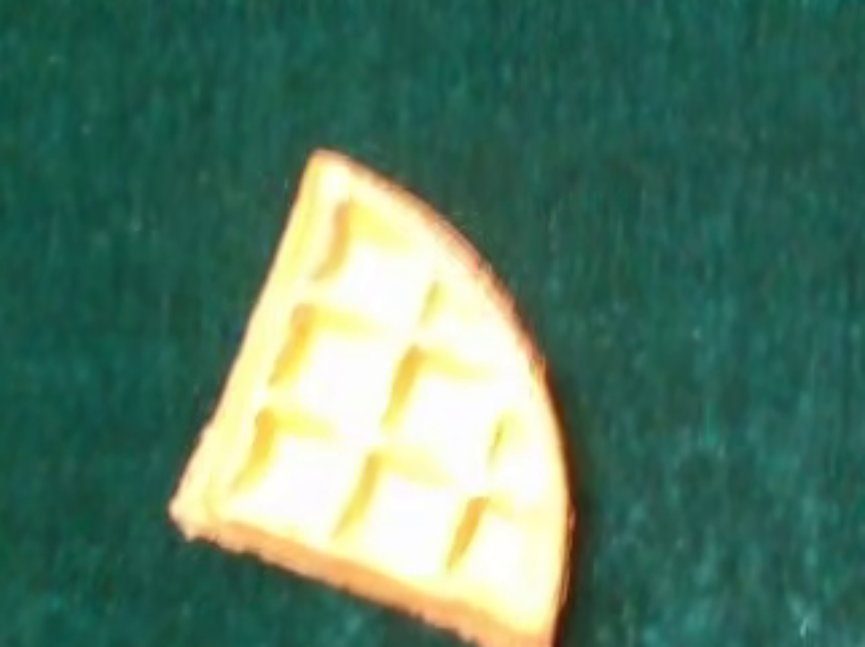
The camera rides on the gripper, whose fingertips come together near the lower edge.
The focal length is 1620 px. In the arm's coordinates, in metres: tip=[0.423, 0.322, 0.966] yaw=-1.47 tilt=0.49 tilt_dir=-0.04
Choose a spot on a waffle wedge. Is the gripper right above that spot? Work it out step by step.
Waffle wedge: pixel (388, 422)
Going straight down, the gripper lands at: (256, 470)
Error right in the image ≈ 0.027 m
Error up in the image ≈ 0.009 m
Image right, in the arm's axes = (cos(yaw), sin(yaw)) = (cos(-1.47), sin(-1.47)) = (0.101, -0.995)
Image up, in the arm's axes = (-sin(yaw), cos(yaw)) = (0.995, 0.101)
Move = error right * image right + error up * image up = 0.027 * (0.101, -0.995) + 0.009 * (0.995, 0.101) = (0.012, -0.026) m
Goal = tip + move = (0.423, 0.322) + (0.012, -0.026) = (0.435, 0.296) m
Length of the move = sqrt(0.012^2 + (-0.026)^2) = 0.029 m
Lined up (within 0.02 m)? 0.029 >= 0.02, so no
